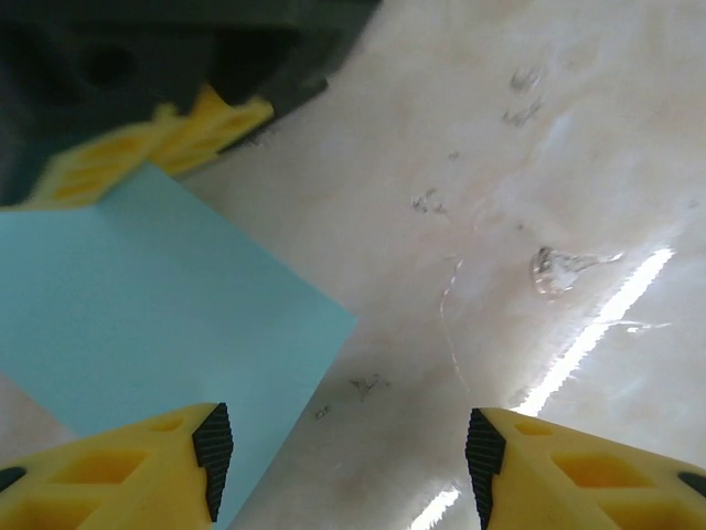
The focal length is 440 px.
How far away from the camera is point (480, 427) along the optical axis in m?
0.09

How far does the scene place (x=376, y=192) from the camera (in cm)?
13.1

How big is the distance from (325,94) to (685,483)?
12.4cm

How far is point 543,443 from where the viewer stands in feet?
0.24

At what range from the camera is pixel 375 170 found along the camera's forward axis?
13.1 centimetres

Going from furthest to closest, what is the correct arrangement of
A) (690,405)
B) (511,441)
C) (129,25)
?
(690,405) → (511,441) → (129,25)

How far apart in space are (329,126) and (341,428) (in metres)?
0.09

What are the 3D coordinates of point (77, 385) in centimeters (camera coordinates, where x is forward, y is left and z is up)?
(13.1, 8.2, -3.6)

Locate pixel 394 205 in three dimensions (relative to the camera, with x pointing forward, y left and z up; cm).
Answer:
(13.0, -1.5, 1.9)

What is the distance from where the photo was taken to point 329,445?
12.8 cm

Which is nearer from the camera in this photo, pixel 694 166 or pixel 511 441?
pixel 511 441

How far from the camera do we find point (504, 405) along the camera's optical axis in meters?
0.12

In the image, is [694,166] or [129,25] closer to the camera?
[129,25]

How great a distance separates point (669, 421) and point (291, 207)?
124 millimetres

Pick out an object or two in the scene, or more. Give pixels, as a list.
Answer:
- sheet (132, 298)

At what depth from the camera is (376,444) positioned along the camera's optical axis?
0.417 feet

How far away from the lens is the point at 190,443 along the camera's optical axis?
73 millimetres
